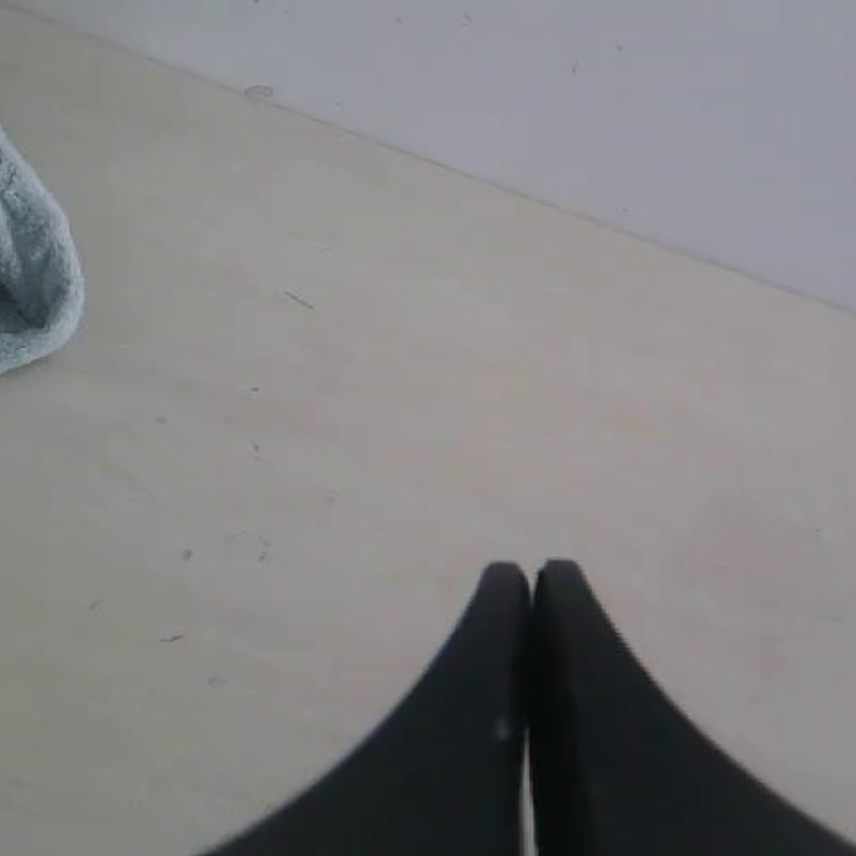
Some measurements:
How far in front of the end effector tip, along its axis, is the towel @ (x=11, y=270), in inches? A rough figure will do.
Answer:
The remaining forward travel before the fingers are even with the towel @ (x=11, y=270) is 11 inches.
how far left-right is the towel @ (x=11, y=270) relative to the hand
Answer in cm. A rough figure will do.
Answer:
The lateral shift required before the jaws line up with the towel @ (x=11, y=270) is 22 centimetres left.
